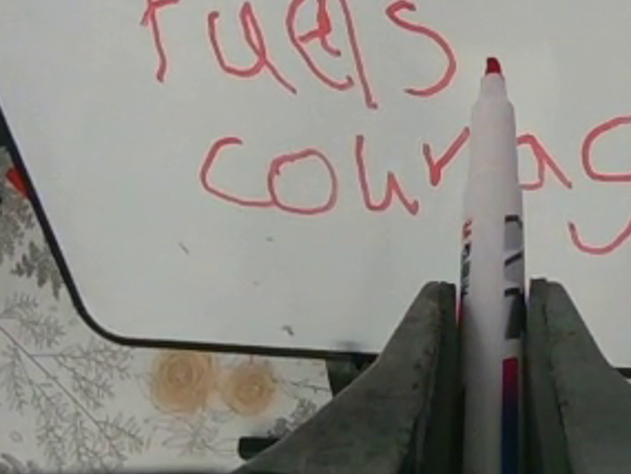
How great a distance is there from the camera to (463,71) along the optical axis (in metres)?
0.36

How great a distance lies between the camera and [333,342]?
46.7 centimetres

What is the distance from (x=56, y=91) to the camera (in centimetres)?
45.3

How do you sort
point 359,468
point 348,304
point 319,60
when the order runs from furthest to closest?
point 348,304 → point 319,60 → point 359,468

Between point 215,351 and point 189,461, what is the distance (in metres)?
0.06

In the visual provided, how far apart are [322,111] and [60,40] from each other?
12.2 cm

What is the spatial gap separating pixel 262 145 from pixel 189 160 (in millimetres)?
40

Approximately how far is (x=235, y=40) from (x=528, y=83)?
0.12m

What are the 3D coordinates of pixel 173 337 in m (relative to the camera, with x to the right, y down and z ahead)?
(-0.069, 0.050, 0.510)

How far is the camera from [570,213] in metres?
0.37

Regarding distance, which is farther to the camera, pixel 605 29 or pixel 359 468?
pixel 605 29

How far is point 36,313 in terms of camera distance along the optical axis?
0.58 metres

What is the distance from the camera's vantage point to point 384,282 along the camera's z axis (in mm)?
433

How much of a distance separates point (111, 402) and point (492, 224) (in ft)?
1.41

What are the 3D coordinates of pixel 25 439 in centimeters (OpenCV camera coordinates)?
(-15.4, 10.9, 56.6)

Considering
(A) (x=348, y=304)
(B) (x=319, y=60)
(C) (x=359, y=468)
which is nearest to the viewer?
(C) (x=359, y=468)

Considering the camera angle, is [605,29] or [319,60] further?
[319,60]

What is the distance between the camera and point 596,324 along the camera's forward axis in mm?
397

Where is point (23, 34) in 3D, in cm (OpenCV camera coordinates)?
(-12.4, -8.9, 44.3)

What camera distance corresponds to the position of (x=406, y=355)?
4.31 inches

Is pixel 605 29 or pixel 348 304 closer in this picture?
pixel 605 29

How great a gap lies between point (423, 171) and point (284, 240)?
3.24 inches

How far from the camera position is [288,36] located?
1.261ft
